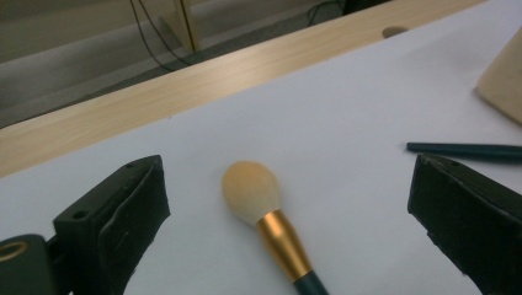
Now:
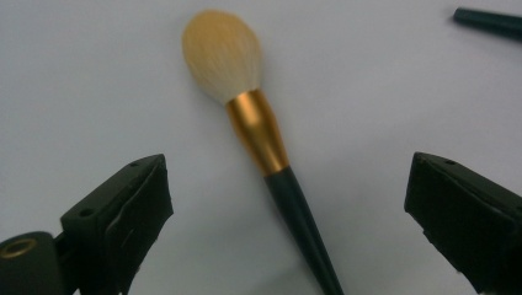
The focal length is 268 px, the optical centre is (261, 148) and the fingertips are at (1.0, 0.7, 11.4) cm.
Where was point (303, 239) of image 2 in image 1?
out of view
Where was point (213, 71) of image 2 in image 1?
[246, 199]
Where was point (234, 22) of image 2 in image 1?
[258, 167]
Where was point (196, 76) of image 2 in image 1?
[232, 206]
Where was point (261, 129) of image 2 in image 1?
[286, 238]
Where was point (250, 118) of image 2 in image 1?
[276, 231]
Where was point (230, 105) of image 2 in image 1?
[260, 223]
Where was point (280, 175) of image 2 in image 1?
[306, 278]
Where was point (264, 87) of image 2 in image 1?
[283, 209]
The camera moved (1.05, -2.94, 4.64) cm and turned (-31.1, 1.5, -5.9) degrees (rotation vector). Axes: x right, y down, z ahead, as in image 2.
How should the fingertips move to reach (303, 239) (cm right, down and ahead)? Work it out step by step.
Match in image 1: out of view, so can't triangulate
Depth by eye ≈ 15.0 cm
Right of the camera = (x - centre x) * depth / focal length = (303 - 261) * 15.0 / 268 = 2.4 cm
Down from the camera = (y - centre y) * depth / focal length = (239 - 148) * 15.0 / 268 = 5.1 cm
Offset = (right, down, depth) - fingertips = (2.4, 5.1, 15.0) - (1.0, 0.7, 11.4) = (1.4, 4.4, 3.6) cm
Between the fingers? no
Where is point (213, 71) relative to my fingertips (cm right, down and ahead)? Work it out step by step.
Match in image 1: (246, 199)
Lens distortion: small
Corrected for the turn = (246, 199) rotated by (31.1, -1.5, 5.9) degrees = (240, 47)
Disparity in x = 240 - 213 = 27 px
Pixels from centre = 240 - 261 = -21 px
Depth = (focal length * move right - pixels from centre * move ahead) / disparity = (268 * 1.05 - (-21) * 4.64) / 27 = (281.4 - (-97.44)) / 27 = 378.84 / 27 = 14.0 cm
Right of the camera = (x - centre x) * depth / focal length = (213 - 261) * 14.0 / 268 = -2.5 cm
Down from the camera = (y - centre y) * depth / focal length = (71 - 148) * 14.0 / 268 = -4.0 cm
Offset = (right, down, depth) - fingertips = (-2.5, -4.0, 14.0) - (1.0, 0.7, 11.4) = (-3.5, -4.7, 2.6) cm
Between the fingers? no
